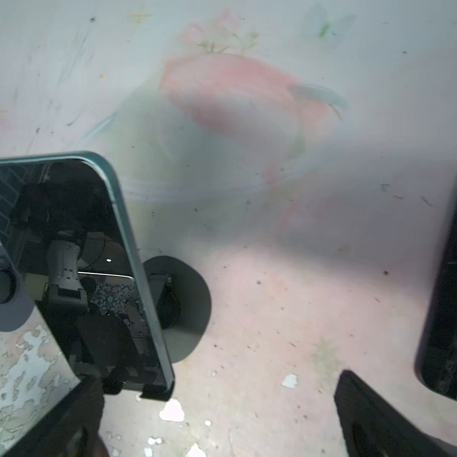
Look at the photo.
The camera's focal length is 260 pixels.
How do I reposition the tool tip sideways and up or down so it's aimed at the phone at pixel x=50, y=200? 7.0 cm left; 5.1 cm up.
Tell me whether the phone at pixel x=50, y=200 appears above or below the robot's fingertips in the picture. Above.
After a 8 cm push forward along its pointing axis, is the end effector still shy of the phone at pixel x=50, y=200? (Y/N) N.
